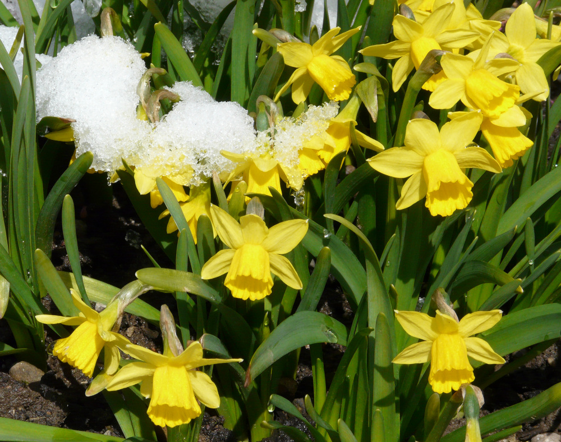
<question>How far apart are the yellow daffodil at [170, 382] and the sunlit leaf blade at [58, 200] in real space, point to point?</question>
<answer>14.3 cm</answer>
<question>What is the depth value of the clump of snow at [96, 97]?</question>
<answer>43.7 cm</answer>
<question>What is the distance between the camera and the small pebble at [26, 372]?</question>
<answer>45.4 cm</answer>
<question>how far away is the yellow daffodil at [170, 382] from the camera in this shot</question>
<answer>33.6 cm</answer>
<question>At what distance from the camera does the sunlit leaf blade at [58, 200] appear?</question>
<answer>41.2 cm</answer>
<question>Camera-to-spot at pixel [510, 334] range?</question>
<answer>37.9 cm</answer>
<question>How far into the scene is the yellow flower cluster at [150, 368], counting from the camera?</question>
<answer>34.1 cm</answer>
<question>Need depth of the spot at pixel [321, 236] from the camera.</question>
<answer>38.9 cm</answer>
